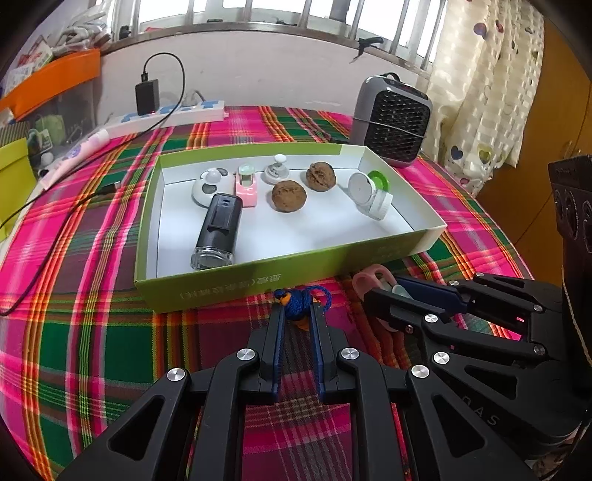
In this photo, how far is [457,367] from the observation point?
6.3 cm

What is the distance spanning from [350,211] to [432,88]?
640 millimetres

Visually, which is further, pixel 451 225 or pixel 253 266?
pixel 451 225

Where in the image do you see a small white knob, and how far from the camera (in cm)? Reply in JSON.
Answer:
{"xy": [278, 168], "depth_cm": 20.9}

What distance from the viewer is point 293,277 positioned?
139mm

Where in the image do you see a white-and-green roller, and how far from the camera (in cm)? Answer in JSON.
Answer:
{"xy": [372, 194], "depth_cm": 20.4}

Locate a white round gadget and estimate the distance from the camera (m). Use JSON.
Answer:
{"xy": [209, 185], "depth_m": 0.178}

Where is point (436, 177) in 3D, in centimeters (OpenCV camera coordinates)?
(25.9, -13.6, 34.5)

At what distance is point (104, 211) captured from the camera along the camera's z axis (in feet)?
0.544

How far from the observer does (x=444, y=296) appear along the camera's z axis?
11.5 centimetres

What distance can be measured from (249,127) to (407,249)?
12.13 inches

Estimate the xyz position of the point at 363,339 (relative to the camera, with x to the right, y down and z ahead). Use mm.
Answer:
(43, 56, 133)

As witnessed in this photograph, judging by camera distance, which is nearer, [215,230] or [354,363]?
[354,363]

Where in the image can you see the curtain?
(488, 85)

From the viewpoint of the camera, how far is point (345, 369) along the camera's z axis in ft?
0.240

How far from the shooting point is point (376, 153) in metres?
0.288

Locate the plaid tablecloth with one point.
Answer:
[93, 333]

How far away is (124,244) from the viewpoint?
14.7 cm

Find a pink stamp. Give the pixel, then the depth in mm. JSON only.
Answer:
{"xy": [247, 185], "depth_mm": 188}

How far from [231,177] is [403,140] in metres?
0.247

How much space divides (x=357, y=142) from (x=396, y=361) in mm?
279

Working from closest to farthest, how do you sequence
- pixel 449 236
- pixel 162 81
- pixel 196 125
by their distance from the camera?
pixel 449 236, pixel 196 125, pixel 162 81

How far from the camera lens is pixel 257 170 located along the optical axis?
0.746 ft
